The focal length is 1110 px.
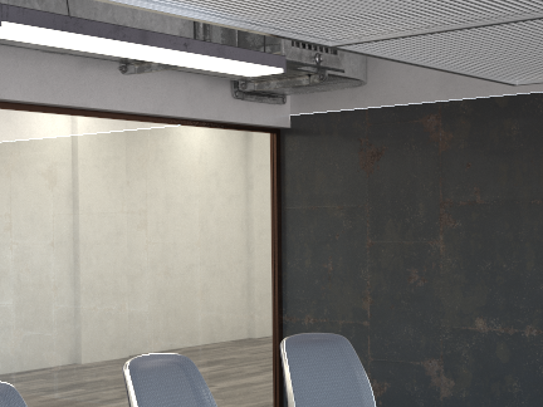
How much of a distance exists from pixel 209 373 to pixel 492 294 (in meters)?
2.12

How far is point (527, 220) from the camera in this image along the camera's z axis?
26.3 ft

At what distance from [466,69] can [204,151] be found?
3.67m

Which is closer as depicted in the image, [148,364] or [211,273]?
[148,364]

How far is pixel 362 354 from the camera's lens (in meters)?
8.74

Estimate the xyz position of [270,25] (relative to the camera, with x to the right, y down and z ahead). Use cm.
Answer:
(-1, -58, 371)

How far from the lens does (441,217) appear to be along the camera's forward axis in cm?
839

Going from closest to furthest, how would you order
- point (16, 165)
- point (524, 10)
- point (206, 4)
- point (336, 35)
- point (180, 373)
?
1. point (206, 4)
2. point (524, 10)
3. point (336, 35)
4. point (180, 373)
5. point (16, 165)

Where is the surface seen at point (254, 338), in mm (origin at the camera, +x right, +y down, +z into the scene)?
(-135, 1074, 8872)

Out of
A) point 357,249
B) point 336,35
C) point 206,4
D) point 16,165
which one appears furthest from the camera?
point 357,249

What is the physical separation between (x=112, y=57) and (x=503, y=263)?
3.23m

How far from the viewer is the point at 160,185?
7951 mm

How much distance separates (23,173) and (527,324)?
144 inches

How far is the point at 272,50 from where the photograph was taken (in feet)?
22.2

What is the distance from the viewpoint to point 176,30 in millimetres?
6444

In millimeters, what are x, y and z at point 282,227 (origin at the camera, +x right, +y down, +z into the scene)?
(82, 201, 9161)

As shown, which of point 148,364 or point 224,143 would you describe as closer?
point 148,364

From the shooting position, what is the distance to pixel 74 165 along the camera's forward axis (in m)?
7.23

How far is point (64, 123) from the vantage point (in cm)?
717

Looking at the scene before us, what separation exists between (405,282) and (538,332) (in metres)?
1.05

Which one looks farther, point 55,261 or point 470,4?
point 55,261

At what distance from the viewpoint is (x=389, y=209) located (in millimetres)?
8627

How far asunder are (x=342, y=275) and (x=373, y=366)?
2.43 ft
